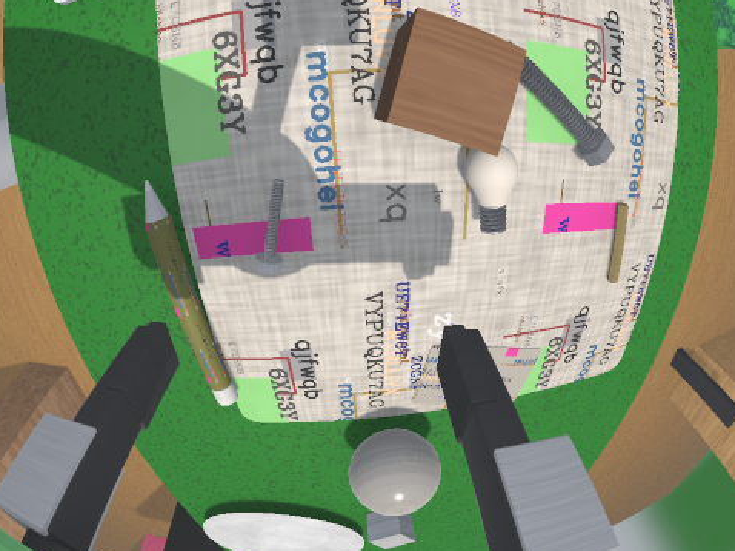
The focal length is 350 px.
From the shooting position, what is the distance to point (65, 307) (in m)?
0.182

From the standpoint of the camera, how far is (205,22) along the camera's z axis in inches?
4.73

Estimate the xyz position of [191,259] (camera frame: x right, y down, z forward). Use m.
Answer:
(-0.096, -0.008, 0.175)

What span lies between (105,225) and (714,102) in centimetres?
43.1

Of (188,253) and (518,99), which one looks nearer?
(518,99)

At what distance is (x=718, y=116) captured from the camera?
0.820 metres

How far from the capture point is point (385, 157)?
16.0 centimetres

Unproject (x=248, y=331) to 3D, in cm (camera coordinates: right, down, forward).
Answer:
(-7.0, 3.4, 19.8)

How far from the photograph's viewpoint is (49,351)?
41.49 inches

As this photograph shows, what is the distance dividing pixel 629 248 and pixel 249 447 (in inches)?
12.68

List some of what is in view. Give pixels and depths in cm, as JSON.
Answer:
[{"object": "cube", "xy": [451, 82], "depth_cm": 10.7}, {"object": "bolt", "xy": [269, 257], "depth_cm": 16.8}, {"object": "bulb", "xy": [491, 185], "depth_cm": 14.5}, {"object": "marker", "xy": [185, 297], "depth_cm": 17.0}, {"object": "ball", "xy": [394, 471], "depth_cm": 19.8}]

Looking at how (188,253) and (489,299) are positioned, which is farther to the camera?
(489,299)

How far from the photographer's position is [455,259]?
0.615 ft

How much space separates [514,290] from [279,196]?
14.5 cm

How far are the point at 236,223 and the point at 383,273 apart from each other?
8.1cm

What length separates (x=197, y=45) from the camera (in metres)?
0.125

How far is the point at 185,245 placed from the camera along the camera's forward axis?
0.171 meters
